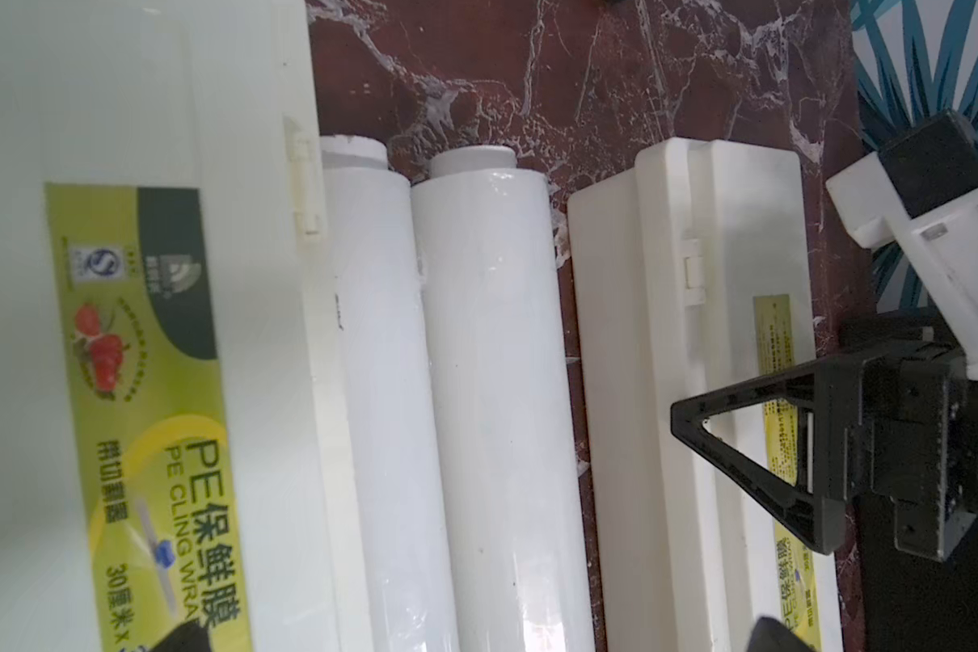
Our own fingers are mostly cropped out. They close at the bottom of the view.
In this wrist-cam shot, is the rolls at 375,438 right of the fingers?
nope
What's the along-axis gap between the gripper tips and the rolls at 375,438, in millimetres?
96
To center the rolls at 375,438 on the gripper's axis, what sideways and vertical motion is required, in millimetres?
left: 36; down: 31
